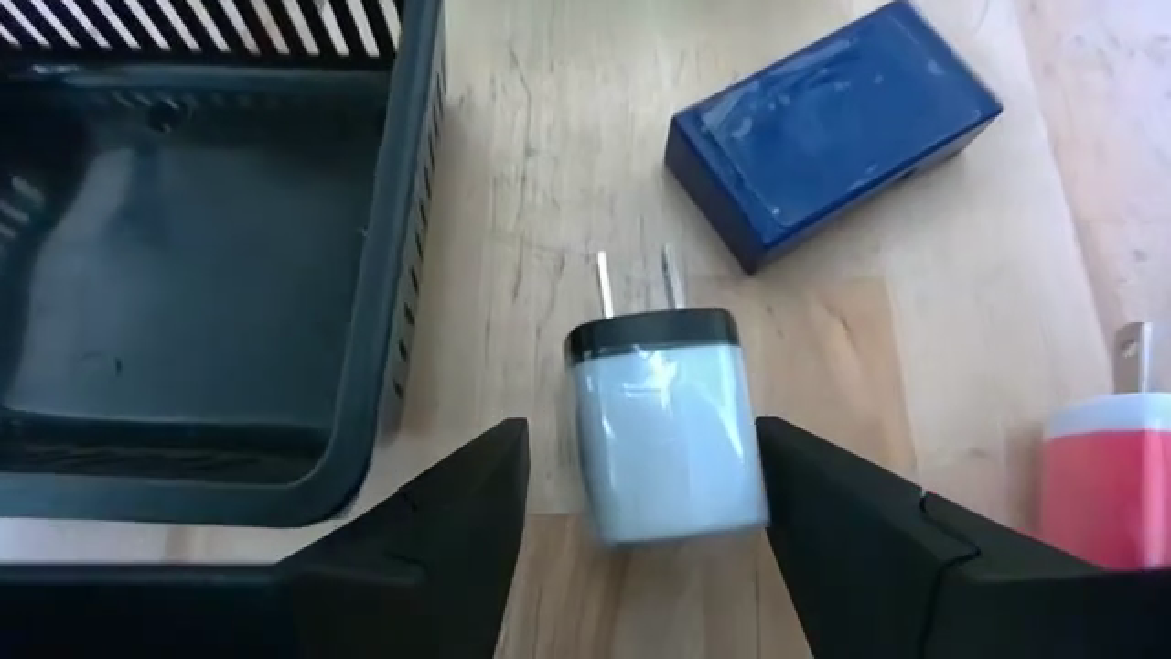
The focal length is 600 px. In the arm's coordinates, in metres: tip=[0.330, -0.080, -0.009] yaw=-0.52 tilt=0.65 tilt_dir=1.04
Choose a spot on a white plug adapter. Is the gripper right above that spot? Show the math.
White plug adapter: at (663, 445)
Going straight down, the gripper lands at: (645, 439)
Gap right in the picture: about 0.001 m
Gap up in the picture: about -0.004 m
Picture right, in the arm's axes = (cos(yaw), sin(yaw)) = (cos(-0.52), sin(-0.52)) = (0.868, -0.497)
Picture up, in the arm's axes = (-sin(yaw), cos(yaw)) = (0.497, 0.868)
Move = gap right * picture right + gap up * picture up = 0.001 * (0.868, -0.497) + (-0.004) * (0.497, 0.868) = (-0.001, -0.004) m
Goal = tip + move = (0.330, -0.080) + (-0.001, -0.004) = (0.329, -0.084) m
Length of the move = sqrt((-0.001)^2 + (-0.004)^2) = 0.004 m
Lined up (within 0.02 m)? 0.004 < 0.02, so yes
